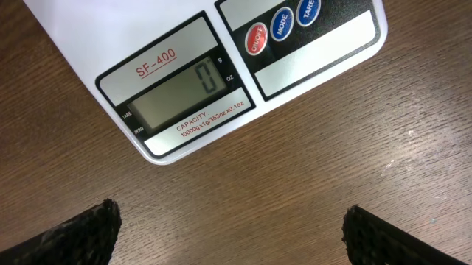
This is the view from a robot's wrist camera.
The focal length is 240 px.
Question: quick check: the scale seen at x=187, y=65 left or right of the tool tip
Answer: Left.

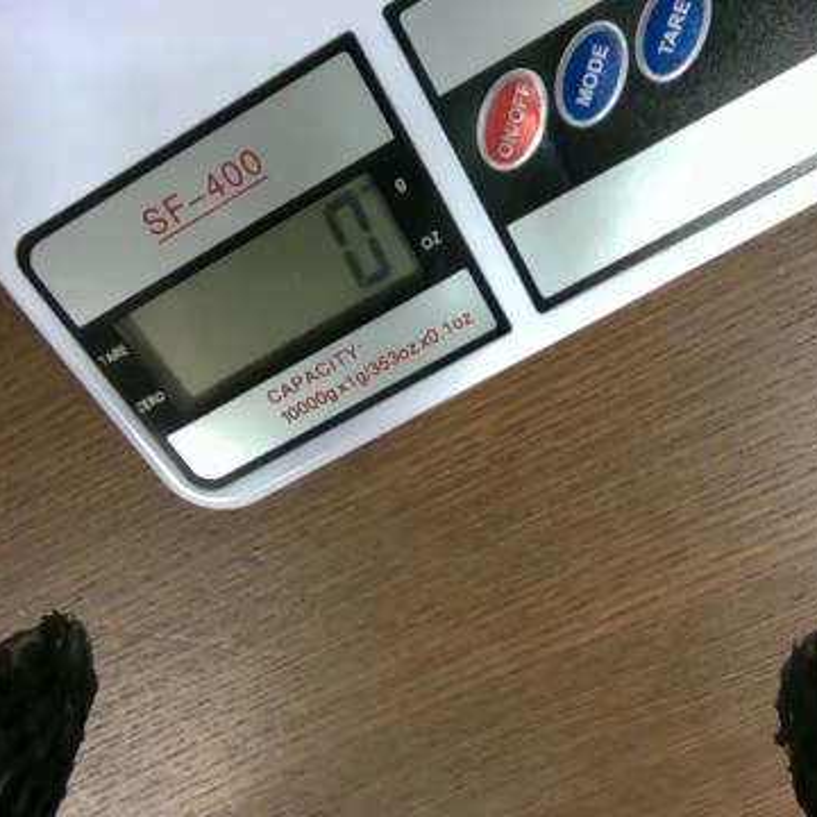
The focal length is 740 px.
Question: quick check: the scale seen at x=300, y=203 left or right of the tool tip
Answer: Left.

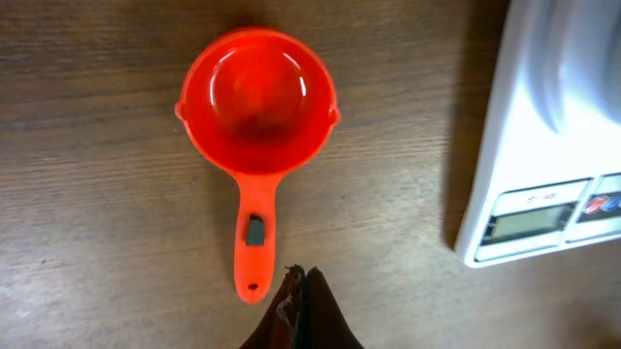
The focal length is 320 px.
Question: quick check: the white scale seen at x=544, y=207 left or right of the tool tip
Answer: Right.

